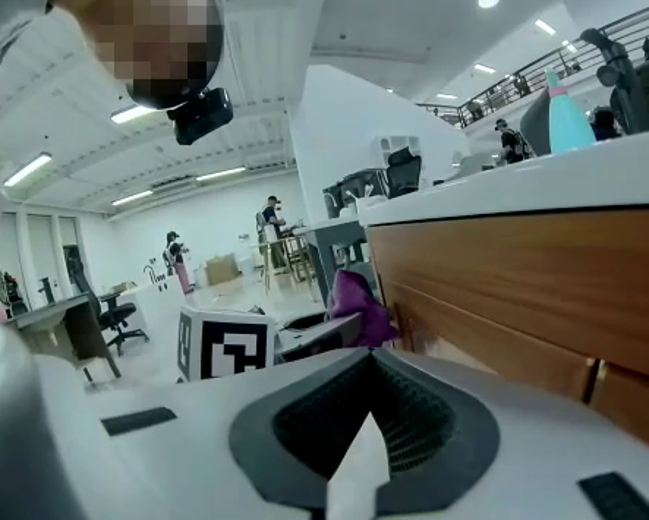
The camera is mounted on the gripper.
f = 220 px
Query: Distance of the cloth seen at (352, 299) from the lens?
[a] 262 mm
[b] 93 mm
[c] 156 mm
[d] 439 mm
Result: [a]
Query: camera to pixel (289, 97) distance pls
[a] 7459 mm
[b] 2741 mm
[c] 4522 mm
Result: [b]
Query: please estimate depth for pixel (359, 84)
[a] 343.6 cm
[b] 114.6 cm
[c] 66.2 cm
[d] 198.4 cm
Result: [a]
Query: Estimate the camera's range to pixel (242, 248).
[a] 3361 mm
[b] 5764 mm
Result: [b]
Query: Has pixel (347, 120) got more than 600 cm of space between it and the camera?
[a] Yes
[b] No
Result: [b]
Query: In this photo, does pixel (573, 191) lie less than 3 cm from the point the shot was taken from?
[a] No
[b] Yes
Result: [a]
